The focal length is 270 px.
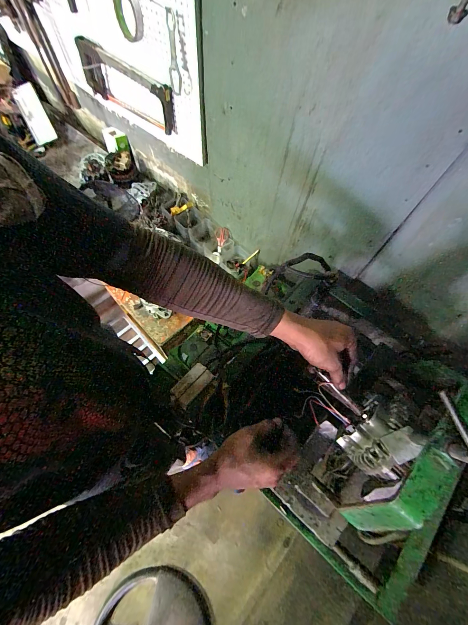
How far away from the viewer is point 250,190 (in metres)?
0.811

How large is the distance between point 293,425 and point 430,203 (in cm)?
51.3

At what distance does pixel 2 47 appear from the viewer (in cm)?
121.3

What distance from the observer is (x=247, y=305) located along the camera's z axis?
1.199 ft

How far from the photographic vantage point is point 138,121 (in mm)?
933

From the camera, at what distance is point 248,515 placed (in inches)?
45.83

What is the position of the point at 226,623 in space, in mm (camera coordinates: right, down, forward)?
(-28, 1157, 1000)

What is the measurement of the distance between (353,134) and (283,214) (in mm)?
286

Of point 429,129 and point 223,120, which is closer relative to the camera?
point 429,129

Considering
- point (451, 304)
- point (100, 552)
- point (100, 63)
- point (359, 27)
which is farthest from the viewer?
point (100, 63)

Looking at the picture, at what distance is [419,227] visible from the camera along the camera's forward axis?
56.8cm

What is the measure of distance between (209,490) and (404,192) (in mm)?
625

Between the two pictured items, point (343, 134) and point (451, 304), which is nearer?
point (343, 134)

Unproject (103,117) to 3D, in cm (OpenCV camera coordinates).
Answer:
(-55.5, -83.0, 114.2)

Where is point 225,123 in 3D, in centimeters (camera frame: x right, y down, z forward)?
(-2.3, -49.6, 70.4)

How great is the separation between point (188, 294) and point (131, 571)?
1.315 m

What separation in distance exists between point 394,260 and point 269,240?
393mm

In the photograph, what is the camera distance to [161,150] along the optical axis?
3.371 ft

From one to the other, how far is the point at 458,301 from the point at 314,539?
1.963 ft

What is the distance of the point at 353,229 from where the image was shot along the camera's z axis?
0.666 meters

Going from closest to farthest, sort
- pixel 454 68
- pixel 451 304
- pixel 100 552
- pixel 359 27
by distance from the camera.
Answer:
pixel 100 552, pixel 454 68, pixel 359 27, pixel 451 304

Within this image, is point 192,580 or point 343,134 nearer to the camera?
point 343,134

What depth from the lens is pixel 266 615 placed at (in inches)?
39.67
